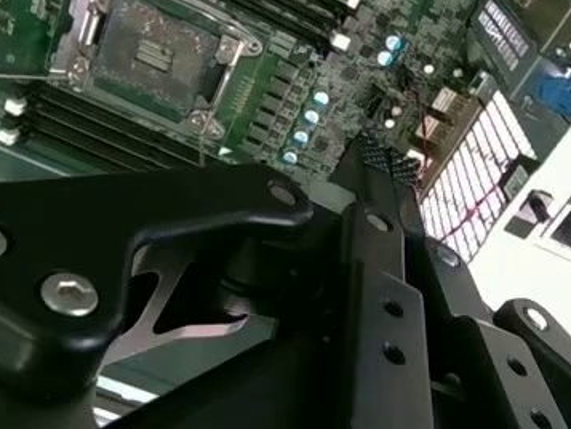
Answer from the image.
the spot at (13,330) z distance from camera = 2.7 in
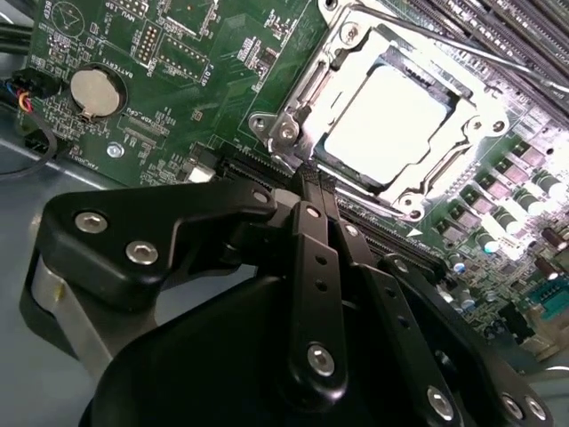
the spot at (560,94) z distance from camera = 6.0 in
